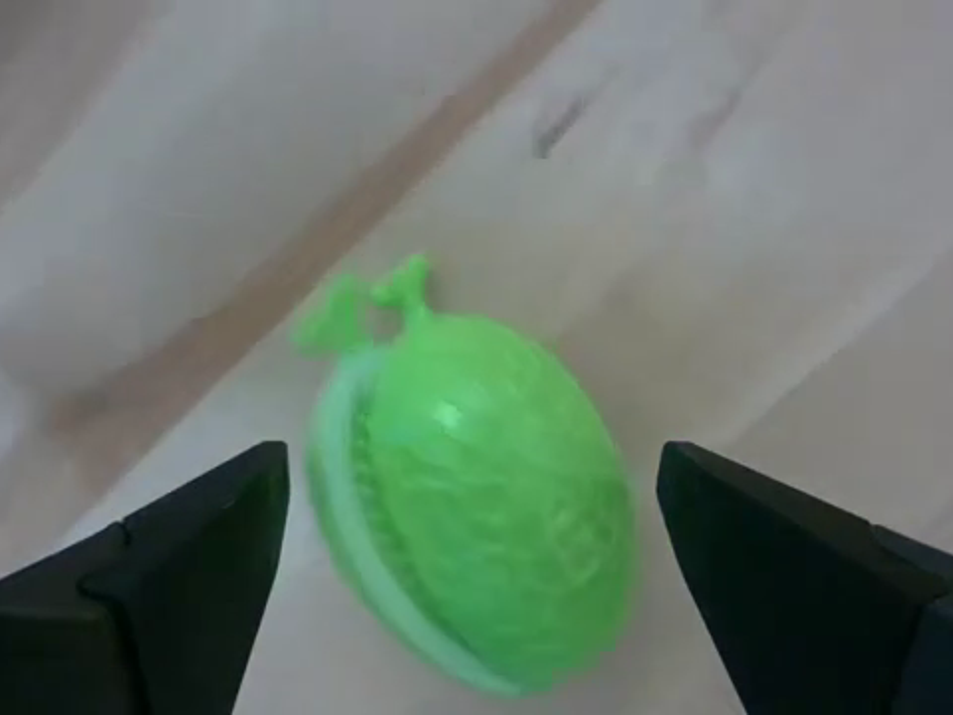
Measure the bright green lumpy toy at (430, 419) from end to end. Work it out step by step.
Real size ≈ 9.0 cm
Edge pixels: (358, 282), (564, 674)
Apparent size = √((564 - 358)² + (674 - 282)²) = 443 px
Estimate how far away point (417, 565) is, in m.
0.12
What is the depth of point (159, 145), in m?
0.13
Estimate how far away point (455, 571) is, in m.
0.12
